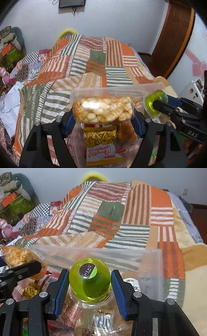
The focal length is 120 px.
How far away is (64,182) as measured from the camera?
1249mm

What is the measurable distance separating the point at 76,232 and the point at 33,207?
143.3cm

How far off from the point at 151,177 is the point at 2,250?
1.55 m

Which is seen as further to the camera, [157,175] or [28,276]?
[157,175]

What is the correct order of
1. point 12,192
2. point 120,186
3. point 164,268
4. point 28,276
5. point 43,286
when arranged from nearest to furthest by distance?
point 28,276
point 43,286
point 164,268
point 120,186
point 12,192

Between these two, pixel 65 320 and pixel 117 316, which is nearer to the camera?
pixel 117 316

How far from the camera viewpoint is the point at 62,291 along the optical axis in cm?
8.8

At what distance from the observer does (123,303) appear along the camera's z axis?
7.8cm

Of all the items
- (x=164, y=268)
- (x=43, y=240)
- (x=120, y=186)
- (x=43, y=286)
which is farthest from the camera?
(x=120, y=186)

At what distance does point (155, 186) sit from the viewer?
3.925 feet

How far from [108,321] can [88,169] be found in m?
1.47

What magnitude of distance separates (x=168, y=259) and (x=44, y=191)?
1.72 m

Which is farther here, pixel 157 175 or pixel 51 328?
pixel 157 175

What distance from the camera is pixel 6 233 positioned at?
763 mm

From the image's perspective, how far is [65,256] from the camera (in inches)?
11.01

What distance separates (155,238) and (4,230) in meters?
1.13

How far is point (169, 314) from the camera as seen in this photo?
60 mm

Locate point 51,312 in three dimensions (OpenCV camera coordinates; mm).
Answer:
(-33, 41, 63)

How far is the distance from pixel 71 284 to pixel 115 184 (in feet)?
2.10

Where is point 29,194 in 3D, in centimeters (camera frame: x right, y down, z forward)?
(-99.8, -79.0, 120.3)

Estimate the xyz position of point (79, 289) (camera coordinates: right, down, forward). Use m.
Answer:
(-0.024, 0.038, 0.111)

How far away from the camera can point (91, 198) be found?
49.5cm

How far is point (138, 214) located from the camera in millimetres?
464
